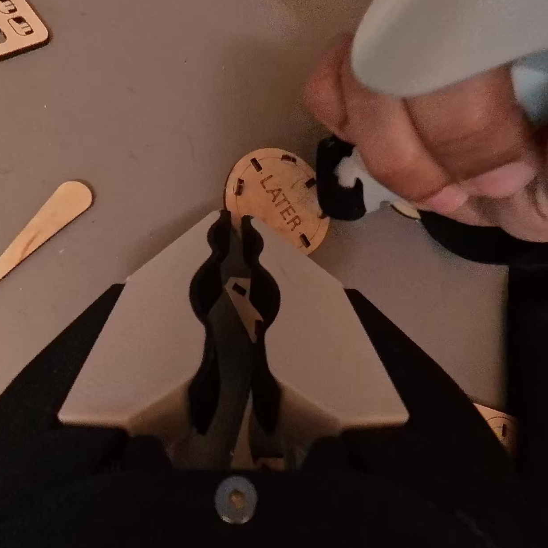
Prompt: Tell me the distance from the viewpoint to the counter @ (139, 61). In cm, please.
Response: 14.0cm

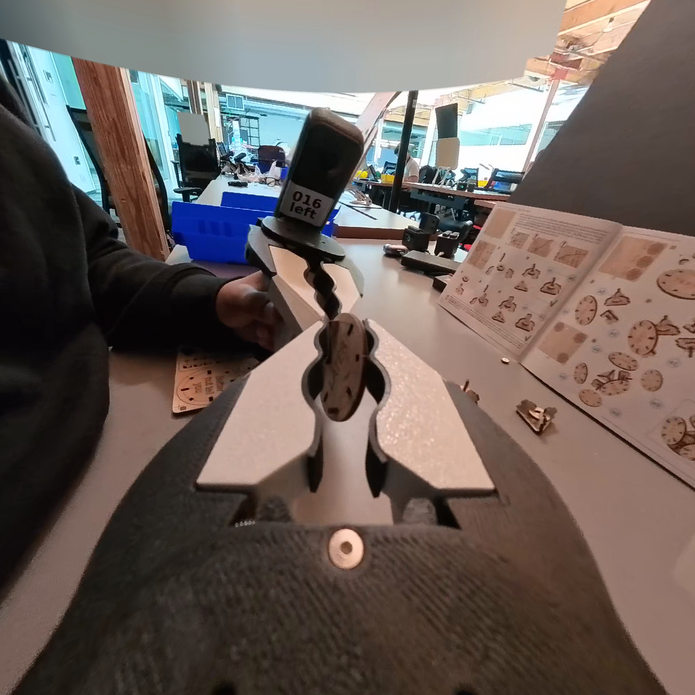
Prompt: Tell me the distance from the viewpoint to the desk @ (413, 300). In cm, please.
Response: 49.4cm

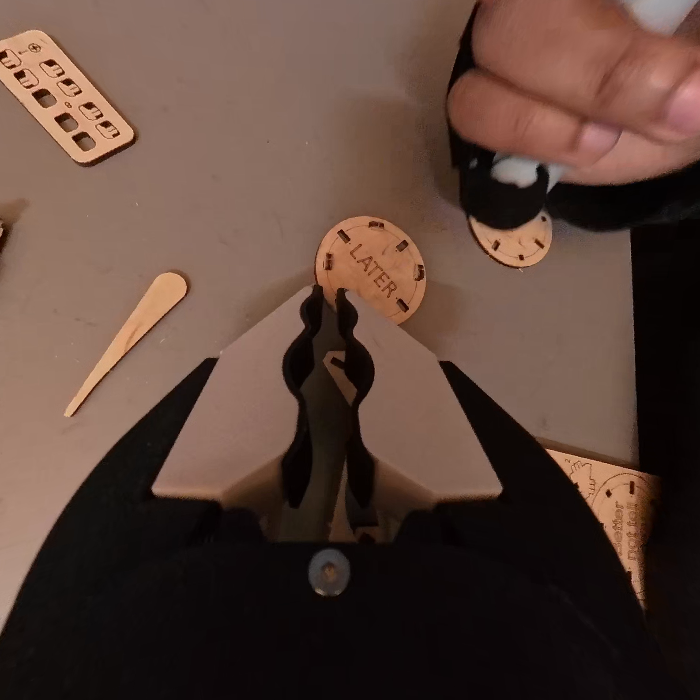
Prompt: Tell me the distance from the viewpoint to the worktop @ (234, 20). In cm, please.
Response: 15.2cm

